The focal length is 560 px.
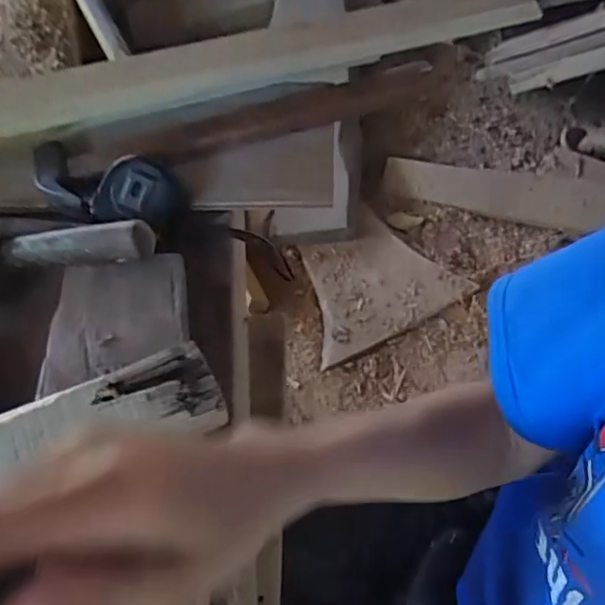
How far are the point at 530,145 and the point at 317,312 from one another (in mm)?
740

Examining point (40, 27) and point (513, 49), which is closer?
point (513, 49)

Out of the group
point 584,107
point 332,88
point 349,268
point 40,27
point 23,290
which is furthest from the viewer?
point 40,27

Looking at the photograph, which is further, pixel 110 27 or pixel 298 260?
pixel 110 27

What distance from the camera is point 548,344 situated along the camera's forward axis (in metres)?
0.282

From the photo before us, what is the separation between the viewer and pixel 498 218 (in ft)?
4.529

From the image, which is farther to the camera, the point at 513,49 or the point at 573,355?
the point at 513,49

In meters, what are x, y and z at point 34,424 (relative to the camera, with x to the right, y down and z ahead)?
(-0.156, 0.072, 0.325)

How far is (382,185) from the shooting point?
1432 mm

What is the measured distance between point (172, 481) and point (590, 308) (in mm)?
212

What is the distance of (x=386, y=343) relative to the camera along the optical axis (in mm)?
1231

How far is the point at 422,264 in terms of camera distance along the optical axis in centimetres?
131.4

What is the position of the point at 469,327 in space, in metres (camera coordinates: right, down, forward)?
(0.371, 0.058, 1.233)

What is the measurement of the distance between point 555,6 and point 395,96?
118.0 cm

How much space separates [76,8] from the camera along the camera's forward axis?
1.837 metres

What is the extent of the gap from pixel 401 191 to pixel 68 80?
103.9 cm

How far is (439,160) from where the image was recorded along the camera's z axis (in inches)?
58.55

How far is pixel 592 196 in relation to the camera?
4.270 ft

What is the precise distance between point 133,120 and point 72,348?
0.233 meters

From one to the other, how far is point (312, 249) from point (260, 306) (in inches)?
7.36

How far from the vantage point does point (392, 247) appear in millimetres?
1330

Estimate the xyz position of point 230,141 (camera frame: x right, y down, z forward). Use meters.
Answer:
(-0.062, -0.140, 0.501)

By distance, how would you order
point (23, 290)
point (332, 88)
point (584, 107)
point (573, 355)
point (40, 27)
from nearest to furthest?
point (573, 355) < point (23, 290) < point (332, 88) < point (584, 107) < point (40, 27)
